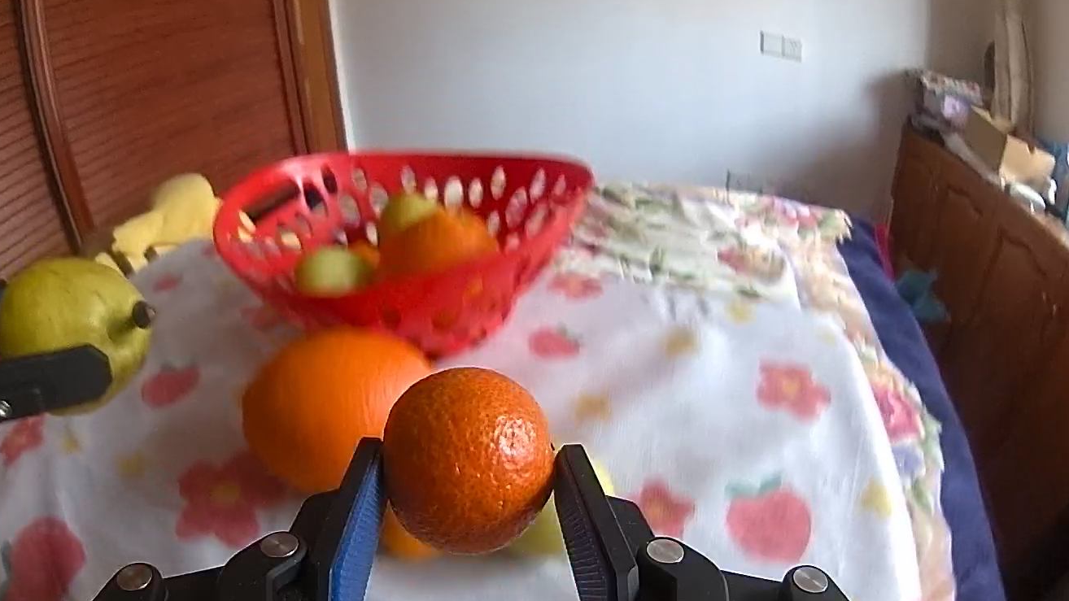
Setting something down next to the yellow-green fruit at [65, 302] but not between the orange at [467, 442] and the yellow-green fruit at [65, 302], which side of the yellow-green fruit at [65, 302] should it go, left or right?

left

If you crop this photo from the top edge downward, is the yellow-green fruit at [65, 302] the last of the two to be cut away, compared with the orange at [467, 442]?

no

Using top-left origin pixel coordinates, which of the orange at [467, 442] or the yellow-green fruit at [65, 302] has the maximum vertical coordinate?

the orange

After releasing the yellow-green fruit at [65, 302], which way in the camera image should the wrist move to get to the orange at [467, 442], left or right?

right

